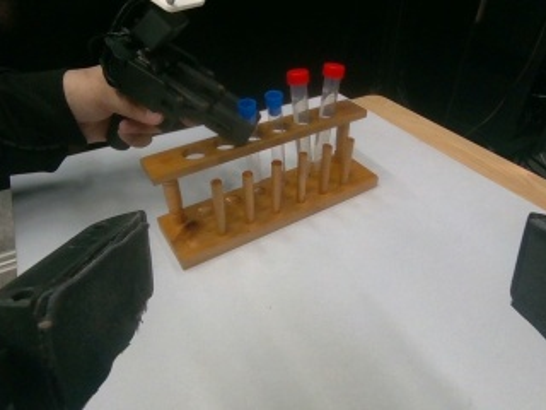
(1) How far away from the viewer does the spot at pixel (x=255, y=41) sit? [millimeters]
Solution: ~1241 millimeters
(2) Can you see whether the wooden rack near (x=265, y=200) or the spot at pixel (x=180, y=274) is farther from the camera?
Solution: The wooden rack near (x=265, y=200)
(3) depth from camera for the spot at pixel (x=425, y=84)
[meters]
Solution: ~1.524 meters
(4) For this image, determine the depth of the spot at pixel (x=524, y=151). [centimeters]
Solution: ~152.8 centimeters
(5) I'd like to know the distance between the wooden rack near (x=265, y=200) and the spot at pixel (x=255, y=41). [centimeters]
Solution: ~100.7 centimeters
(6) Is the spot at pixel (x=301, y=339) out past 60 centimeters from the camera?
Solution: No
